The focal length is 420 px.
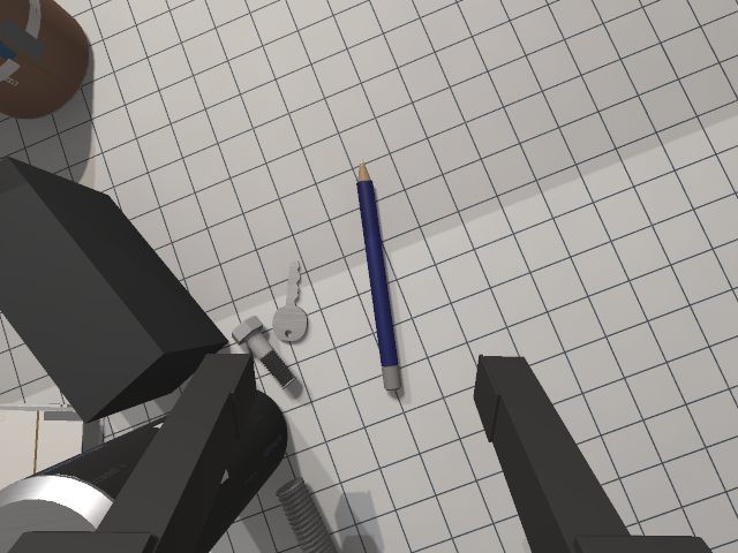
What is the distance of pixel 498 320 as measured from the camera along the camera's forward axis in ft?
0.746

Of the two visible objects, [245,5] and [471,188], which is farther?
[245,5]

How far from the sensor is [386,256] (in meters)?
0.235

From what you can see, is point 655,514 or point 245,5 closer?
point 655,514

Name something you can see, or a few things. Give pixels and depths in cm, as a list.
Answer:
- block [93, 295]: 17.9 cm
- bolt [262, 349]: 22.5 cm
- can [111, 463]: 11.8 cm
- key [291, 312]: 23.4 cm
- pen [377, 280]: 22.5 cm

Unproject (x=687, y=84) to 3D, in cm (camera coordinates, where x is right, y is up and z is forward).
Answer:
(17.4, 10.5, 22.9)

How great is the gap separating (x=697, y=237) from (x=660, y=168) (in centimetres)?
4.1

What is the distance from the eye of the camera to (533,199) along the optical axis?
231mm

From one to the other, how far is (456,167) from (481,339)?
96 mm

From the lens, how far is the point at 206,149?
0.250 meters

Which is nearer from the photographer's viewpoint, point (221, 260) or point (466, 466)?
point (466, 466)

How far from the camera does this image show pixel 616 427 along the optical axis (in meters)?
0.218

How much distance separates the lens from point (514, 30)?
239 millimetres

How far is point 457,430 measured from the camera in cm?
22.5

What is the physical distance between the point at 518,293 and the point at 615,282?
2.00 inches

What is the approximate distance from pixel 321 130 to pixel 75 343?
0.536 ft

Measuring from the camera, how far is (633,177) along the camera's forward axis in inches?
8.95

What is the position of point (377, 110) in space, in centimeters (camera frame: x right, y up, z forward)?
(0.5, 9.6, 24.3)
